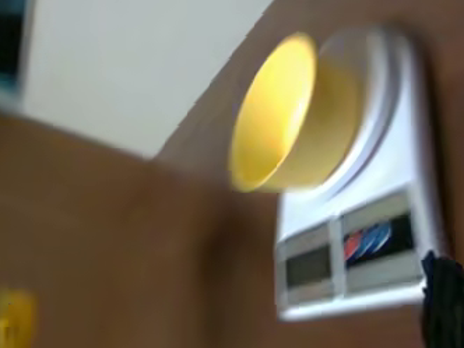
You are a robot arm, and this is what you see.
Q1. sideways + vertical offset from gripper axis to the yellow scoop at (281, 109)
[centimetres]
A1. right by 8.0 centimeters / down by 5.4 centimeters

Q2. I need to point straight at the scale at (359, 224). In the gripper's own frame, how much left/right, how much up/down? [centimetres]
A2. right by 11.3 centimeters / down by 9.4 centimeters

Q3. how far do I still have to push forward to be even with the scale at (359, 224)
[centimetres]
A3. approximately 17.6 centimeters

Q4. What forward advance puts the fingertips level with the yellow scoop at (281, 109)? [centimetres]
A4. approximately 28.5 centimeters

